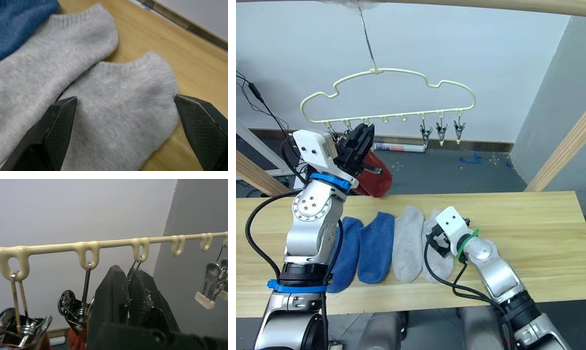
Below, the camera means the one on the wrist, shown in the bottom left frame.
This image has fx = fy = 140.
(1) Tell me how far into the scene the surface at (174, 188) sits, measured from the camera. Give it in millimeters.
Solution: Somewhere near 816 millimeters.
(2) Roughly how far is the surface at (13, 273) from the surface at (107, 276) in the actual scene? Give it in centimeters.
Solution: roughly 7.8 centimeters
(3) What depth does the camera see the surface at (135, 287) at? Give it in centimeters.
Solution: I'd say 7.8 centimeters.
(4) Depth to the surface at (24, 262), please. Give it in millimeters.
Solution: Looks like 102 millimeters.
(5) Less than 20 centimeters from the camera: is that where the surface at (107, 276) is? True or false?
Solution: true
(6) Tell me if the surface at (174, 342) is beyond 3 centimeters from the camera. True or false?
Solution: true
